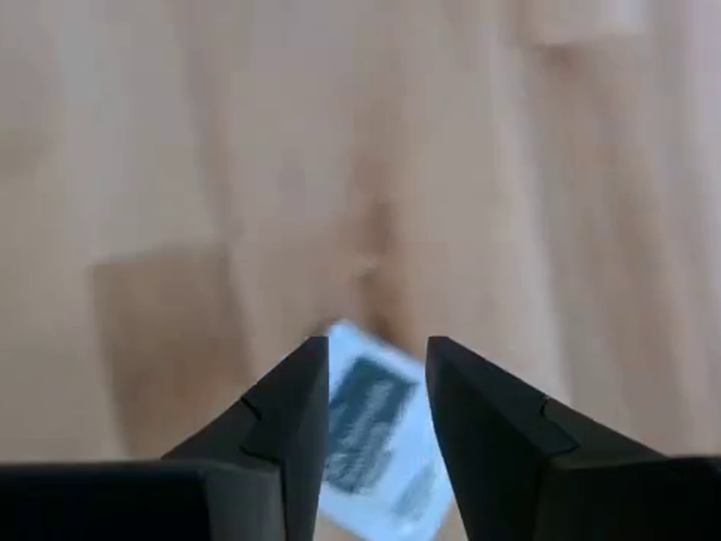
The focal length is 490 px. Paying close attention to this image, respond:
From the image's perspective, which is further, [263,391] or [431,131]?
[431,131]

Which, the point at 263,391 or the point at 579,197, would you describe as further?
the point at 579,197

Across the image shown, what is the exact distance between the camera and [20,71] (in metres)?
0.13

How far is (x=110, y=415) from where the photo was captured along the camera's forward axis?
5.34 inches

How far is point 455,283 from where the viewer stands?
14.6cm

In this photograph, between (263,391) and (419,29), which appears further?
(419,29)

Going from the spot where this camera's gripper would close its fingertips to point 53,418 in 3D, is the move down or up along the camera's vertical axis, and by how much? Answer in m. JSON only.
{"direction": "down", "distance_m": 0.024}

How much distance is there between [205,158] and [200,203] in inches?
0.52

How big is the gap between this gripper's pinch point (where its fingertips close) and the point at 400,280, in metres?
0.04

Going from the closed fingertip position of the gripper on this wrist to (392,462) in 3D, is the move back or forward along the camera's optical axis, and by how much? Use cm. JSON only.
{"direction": "forward", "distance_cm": 3.3}

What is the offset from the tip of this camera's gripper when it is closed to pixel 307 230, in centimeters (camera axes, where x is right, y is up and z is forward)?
(-2.1, 3.0, 3.2)

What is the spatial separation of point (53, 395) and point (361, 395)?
88 mm

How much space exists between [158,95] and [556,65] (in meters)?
0.12

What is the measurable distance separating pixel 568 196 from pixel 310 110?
0.08 m

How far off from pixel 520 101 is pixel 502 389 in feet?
0.34

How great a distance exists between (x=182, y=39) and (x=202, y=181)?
0.04m

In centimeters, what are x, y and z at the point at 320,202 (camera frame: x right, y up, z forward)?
(-1.2, 2.0, 14.2)

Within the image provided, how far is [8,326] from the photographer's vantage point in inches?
5.24

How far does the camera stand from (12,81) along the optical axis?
0.438ft

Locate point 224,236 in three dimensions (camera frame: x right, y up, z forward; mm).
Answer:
(-39, 10, 139)

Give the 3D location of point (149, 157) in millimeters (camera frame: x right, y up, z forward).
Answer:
(-61, 33, 137)

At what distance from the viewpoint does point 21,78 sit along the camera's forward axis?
5.27 inches

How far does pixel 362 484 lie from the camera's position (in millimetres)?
141

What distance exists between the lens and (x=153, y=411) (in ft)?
0.45

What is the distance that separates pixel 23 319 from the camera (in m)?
0.13
